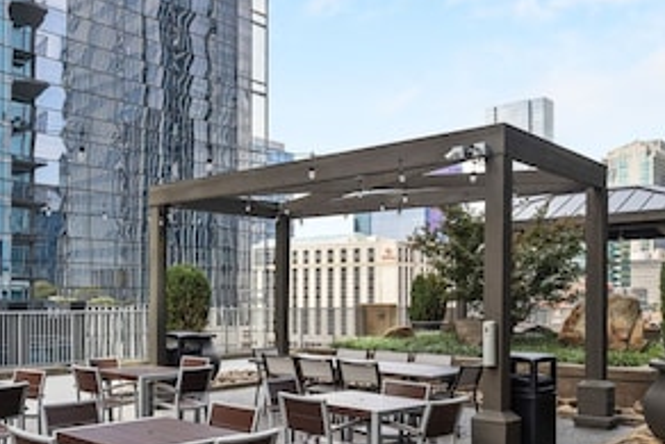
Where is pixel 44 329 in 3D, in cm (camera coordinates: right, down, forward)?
(-528, 193, 1252)

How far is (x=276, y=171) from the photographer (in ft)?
31.9

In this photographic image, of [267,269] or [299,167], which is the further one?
[267,269]

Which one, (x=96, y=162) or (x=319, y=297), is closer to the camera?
(x=319, y=297)

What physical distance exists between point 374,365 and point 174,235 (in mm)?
26588

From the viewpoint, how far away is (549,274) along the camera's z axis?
15820 mm

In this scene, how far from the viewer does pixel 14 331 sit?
12.0 meters

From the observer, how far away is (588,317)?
9.63 metres

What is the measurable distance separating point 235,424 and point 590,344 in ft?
19.6

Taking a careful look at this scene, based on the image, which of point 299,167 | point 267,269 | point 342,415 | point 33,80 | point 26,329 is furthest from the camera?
point 33,80

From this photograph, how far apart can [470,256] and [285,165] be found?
24.7 ft

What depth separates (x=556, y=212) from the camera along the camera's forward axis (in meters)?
18.0

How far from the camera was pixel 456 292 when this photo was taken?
16.9 m

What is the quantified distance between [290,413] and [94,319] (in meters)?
8.83

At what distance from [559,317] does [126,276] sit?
18.3 metres

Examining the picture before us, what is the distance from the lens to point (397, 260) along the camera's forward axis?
75.5 ft

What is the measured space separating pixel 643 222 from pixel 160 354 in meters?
9.65

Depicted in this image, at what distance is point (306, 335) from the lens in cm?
1916

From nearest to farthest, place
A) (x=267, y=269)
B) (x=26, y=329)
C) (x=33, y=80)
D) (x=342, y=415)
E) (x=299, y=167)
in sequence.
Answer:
(x=342, y=415)
(x=299, y=167)
(x=26, y=329)
(x=267, y=269)
(x=33, y=80)

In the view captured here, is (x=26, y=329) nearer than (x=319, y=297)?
Yes

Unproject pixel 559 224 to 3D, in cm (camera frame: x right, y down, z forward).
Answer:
(432, 14, 1577)

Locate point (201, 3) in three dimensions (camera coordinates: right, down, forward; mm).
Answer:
(-6662, -10756, 37107)

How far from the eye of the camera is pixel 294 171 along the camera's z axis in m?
9.59
